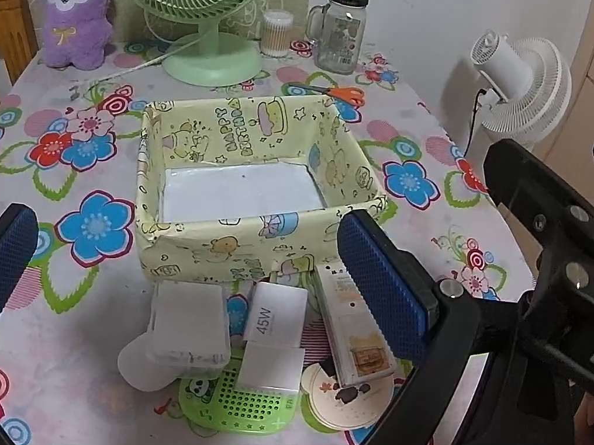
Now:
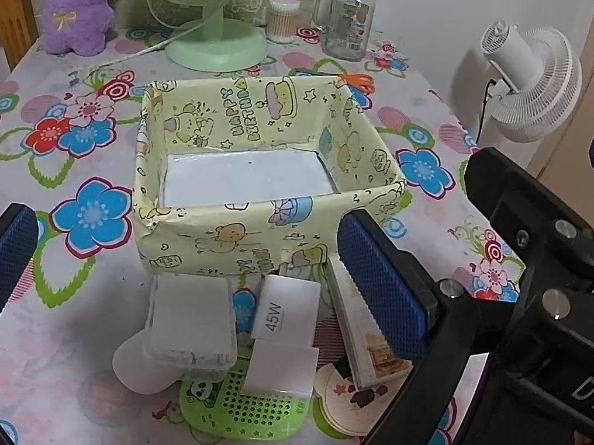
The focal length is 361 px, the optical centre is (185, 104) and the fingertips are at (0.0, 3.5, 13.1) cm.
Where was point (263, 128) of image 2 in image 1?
[255, 144]
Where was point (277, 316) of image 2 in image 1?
[268, 320]
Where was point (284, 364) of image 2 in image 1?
[274, 364]
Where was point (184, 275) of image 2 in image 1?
[182, 283]
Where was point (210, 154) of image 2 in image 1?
[206, 168]
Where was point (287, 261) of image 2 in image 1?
[277, 270]
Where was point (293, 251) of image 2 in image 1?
[282, 261]
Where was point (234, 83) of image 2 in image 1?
[228, 103]
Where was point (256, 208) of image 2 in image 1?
[247, 223]
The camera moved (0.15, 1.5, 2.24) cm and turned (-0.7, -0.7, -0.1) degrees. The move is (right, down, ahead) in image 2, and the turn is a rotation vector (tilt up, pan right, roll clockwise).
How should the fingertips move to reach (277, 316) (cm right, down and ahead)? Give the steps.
Same point in image 1: (268, 320)
Lens distortion: too large to triangulate
Depth by eye ≈ 21.9 cm
Right of the camera ≈ 6.6 cm
Down from the camera ≈ 15.2 cm
Offset = (right, down, depth) - fingertips = (6.6, 15.2, 21.9) - (0.0, 3.5, 13.1) = (6.6, 11.7, 8.8) cm
Would closing now pinch that exact spot? no
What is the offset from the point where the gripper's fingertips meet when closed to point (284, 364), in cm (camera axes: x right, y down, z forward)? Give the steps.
Same point in image 1: (274, 364)
Lens distortion: too large to triangulate
Depth by eye ≈ 18.4 cm
Right of the camera ≈ 6.5 cm
Down from the camera ≈ 17.1 cm
Offset = (right, down, depth) - fingertips = (6.5, 17.1, 18.4) - (0.0, 3.5, 13.1) = (6.5, 13.6, 5.3) cm
Would closing now pinch that exact spot? no
